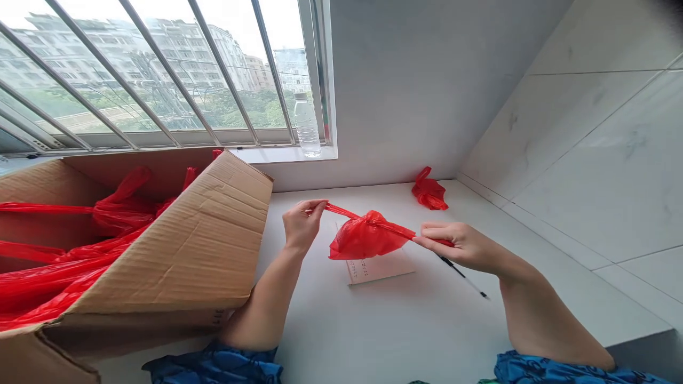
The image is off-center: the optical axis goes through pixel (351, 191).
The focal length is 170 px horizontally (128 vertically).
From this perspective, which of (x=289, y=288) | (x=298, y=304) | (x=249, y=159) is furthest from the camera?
(x=249, y=159)

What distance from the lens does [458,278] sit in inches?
14.48

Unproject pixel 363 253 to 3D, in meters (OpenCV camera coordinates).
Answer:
(0.023, 0.163, 0.336)

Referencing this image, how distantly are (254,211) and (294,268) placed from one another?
0.17 metres

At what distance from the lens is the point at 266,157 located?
673 mm

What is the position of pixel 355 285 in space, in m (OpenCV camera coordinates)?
(0.007, 0.259, 0.351)

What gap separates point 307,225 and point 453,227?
0.767 ft

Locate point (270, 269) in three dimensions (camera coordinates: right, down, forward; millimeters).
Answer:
(-128, 161, 264)

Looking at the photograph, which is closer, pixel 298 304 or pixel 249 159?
pixel 298 304

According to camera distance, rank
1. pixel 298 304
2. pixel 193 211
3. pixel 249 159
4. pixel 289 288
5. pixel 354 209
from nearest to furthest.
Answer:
pixel 193 211, pixel 289 288, pixel 298 304, pixel 249 159, pixel 354 209

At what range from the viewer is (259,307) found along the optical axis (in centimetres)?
23.6

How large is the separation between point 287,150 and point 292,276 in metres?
0.57

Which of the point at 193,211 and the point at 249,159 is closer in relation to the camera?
the point at 193,211

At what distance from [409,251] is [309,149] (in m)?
0.50

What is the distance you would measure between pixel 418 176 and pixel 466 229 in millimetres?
484

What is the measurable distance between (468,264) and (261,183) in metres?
0.48

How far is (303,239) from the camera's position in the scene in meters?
0.29

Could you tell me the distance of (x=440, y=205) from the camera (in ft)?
1.65

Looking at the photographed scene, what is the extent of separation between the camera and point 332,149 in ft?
2.06

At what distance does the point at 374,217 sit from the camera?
311 mm

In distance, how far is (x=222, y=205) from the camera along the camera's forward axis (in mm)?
303

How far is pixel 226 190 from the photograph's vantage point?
0.33 meters
